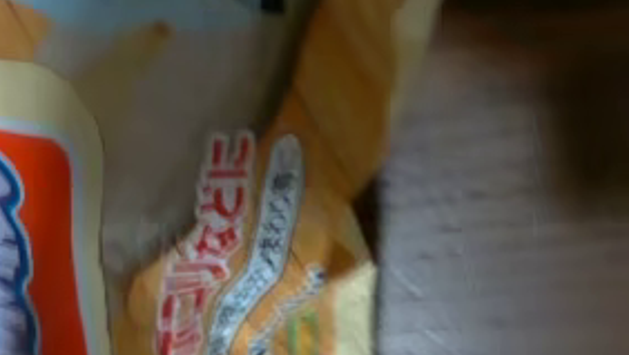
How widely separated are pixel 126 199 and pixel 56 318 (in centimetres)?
1.9

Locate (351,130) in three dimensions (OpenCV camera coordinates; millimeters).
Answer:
(5, -6, 96)

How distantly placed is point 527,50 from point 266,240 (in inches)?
2.08

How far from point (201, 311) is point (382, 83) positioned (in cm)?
3.9

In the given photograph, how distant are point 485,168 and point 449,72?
0.056ft

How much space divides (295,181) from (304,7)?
2.1 cm

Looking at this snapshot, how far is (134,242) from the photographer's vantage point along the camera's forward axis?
3.24 inches

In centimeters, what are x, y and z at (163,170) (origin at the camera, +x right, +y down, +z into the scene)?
(-1.7, -0.1, 8.1)

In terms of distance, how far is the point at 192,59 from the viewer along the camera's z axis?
78 millimetres

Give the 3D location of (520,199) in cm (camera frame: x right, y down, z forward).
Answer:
(3.3, 0.4, 12.3)

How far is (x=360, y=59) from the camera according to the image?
9.5cm

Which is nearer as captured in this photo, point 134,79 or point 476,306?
point 134,79

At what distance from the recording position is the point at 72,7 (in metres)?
0.074

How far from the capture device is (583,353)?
130 mm

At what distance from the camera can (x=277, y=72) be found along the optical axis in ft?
0.278

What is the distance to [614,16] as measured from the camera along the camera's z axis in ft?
0.365

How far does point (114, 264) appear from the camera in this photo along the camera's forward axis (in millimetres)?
82

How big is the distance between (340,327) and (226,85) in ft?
0.179

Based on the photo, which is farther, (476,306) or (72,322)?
(476,306)

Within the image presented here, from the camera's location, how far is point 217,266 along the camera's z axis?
0.294ft

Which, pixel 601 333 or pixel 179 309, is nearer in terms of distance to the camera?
pixel 179 309
